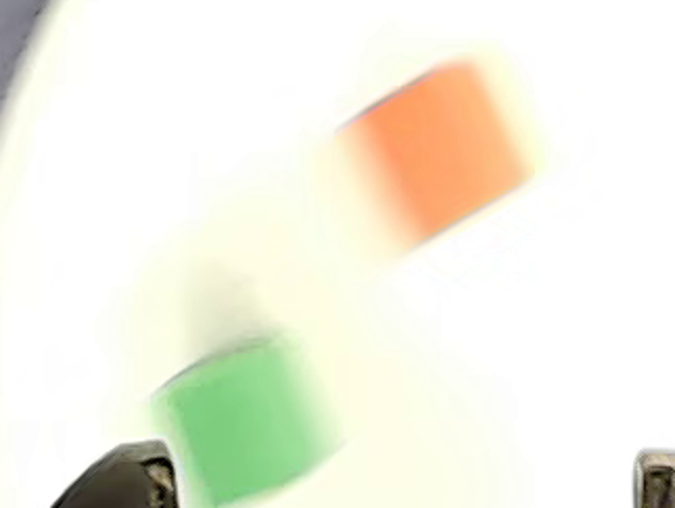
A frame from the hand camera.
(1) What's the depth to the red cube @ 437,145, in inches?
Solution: Approximately 6.7in.
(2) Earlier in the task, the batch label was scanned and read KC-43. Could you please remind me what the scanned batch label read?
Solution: KC-43
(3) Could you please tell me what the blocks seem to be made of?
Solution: Unclear, perhaps plastic or painted wood
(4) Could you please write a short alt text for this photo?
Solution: A blurry close-up of an orange block and a green block on a bright white surface, with gripper fingertips at the bottom edge.
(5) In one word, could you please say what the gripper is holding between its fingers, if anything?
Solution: Nothing
